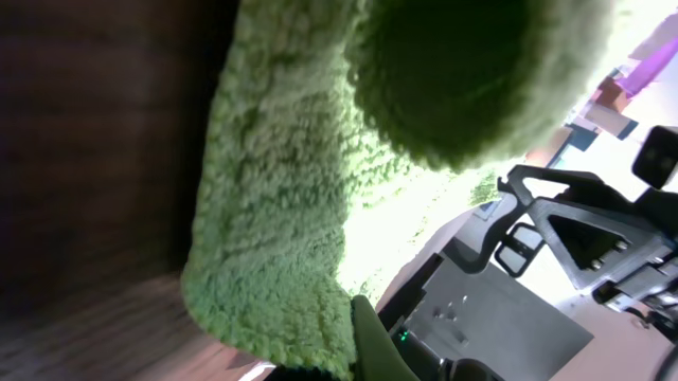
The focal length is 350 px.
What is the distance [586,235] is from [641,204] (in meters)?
0.040

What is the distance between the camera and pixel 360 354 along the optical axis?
63mm

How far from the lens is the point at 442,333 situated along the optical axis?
120.02 inches

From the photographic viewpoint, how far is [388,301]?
39.7cm

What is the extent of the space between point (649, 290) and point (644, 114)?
2920 millimetres

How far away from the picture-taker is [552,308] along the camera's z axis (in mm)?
2849

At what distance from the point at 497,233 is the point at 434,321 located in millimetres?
1688

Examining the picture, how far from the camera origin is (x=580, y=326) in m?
2.773

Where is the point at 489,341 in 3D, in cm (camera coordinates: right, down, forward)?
(127.2, 128.4, 291.8)

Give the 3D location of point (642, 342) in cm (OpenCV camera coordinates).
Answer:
(234.0, 117.5, 264.5)

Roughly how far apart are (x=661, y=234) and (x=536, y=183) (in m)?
0.093

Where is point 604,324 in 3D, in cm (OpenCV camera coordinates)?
(211.6, 107.2, 273.4)

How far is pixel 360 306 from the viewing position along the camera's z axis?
83 millimetres

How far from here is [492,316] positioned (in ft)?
9.707

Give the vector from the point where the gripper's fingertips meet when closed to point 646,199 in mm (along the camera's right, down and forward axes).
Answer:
(220, -28, 149)

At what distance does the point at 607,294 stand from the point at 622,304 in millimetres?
16

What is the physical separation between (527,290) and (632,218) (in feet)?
10.347

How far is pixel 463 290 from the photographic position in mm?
3101

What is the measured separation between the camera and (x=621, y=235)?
0.784 feet

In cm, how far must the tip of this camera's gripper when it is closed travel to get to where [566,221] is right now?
23.6
